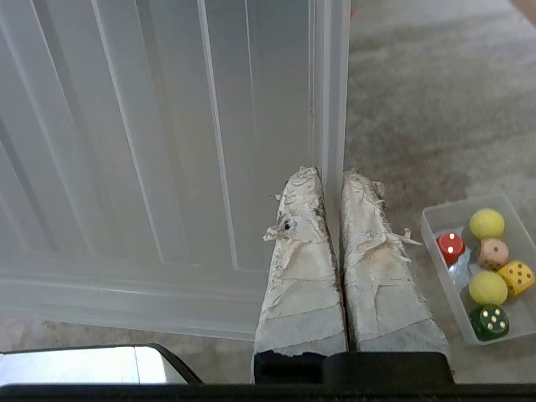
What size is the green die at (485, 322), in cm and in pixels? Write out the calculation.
True size ≈ 6.0 cm
Edges: (473, 327), (507, 316)
Size in the image = √((507 − 473)² + (327 − 316)²) = 36 px
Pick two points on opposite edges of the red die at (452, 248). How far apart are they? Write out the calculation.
True size ≈ 5.3 cm
Edges: (445, 233), (458, 258)
Size in the image = √((458 − 445)² + (258 − 233)²) = 28 px
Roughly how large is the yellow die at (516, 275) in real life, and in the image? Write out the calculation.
True size ≈ 5.3 cm
Edges: (509, 262), (524, 289)
Size in the image = √((524 − 509)² + (289 − 262)²) = 31 px
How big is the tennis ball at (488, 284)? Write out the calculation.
True size ≈ 6.1 cm
Edges: (488, 271), (488, 304)
Size in the image = 304 − 271 = 33 px
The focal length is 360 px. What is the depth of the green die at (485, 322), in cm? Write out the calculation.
Depth = focal length × true size ÷ size in the image = 360 × 6.0 ÷ 36 = 60.0 cm
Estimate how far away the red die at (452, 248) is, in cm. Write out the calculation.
Depth = focal length × true size ÷ size in the image = 360 × 5.3 ÷ 28 = 68.1 cm
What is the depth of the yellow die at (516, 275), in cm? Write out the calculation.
Depth = focal length × true size ÷ size in the image = 360 × 5.3 ÷ 31 = 61.5 cm
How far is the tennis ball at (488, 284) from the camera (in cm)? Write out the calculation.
Depth = focal length × true size ÷ size in the image = 360 × 6.1 ÷ 33 = 66.5 cm
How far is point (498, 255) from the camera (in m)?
0.681
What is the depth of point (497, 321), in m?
0.624
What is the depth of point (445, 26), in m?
1.126
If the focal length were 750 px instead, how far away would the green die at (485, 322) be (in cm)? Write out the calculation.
Depth = focal length × true size ÷ size in the image = 750 × 6.0 ÷ 36 = 125.0 cm
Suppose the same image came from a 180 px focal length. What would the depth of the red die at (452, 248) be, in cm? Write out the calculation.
Depth = focal length × true size ÷ size in the image = 180 × 5.3 ÷ 28 = 34.1 cm
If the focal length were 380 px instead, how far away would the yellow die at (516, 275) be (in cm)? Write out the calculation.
Depth = focal length × true size ÷ size in the image = 380 × 5.3 ÷ 31 = 65.0 cm
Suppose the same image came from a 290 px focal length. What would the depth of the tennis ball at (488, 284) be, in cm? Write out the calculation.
Depth = focal length × true size ÷ size in the image = 290 × 6.1 ÷ 33 = 53.6 cm
